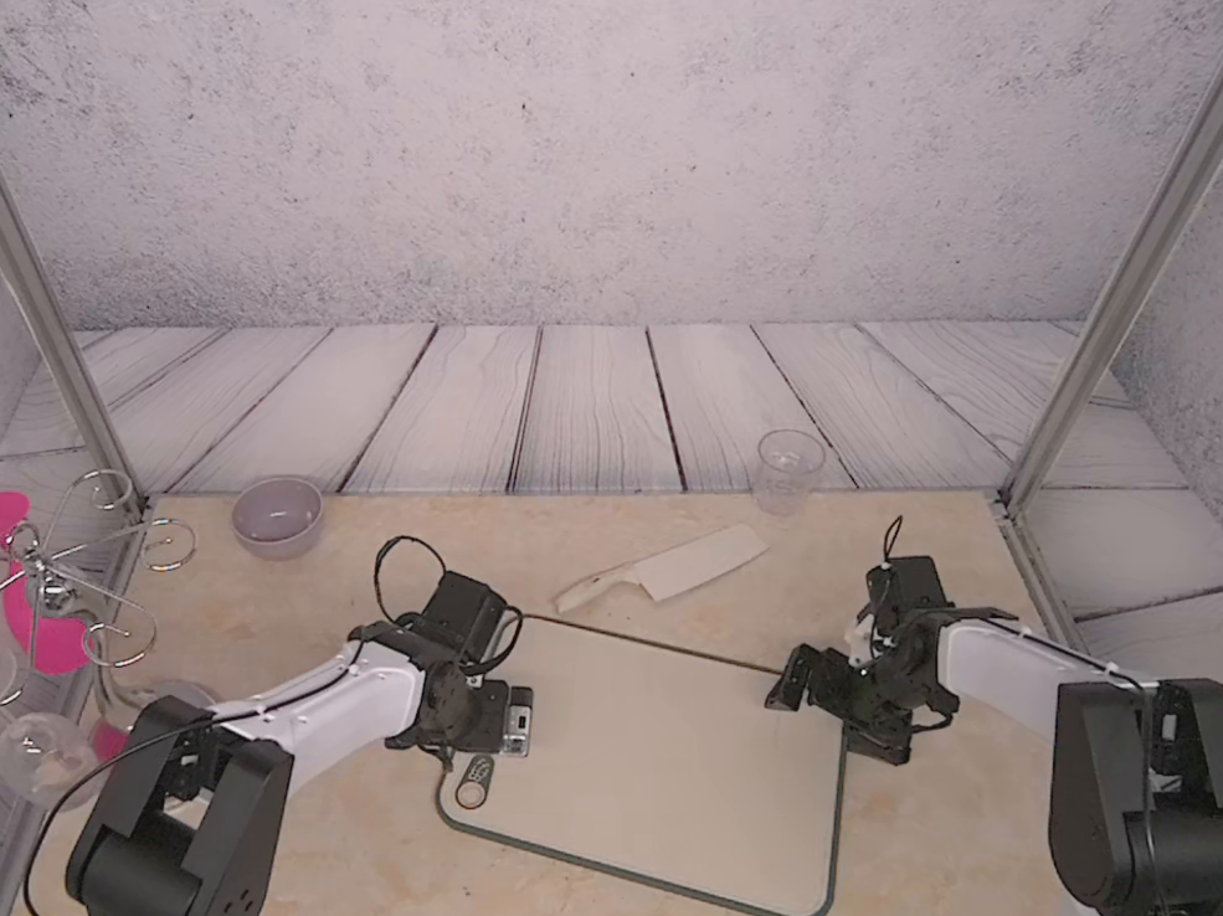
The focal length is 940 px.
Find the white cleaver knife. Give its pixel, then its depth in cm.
(662, 576), 115.1 cm
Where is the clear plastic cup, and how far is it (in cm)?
(789, 457), 122.1 cm
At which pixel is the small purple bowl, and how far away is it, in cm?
(276, 516), 117.9 cm
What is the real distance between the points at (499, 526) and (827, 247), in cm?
50.8
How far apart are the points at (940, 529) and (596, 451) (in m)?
0.458
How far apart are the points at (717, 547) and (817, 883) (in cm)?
43.5
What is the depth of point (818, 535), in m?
1.201
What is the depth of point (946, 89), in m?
0.888
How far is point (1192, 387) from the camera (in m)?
0.955
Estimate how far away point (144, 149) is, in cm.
93.0
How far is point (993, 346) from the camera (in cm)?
110.6
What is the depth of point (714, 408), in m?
1.170
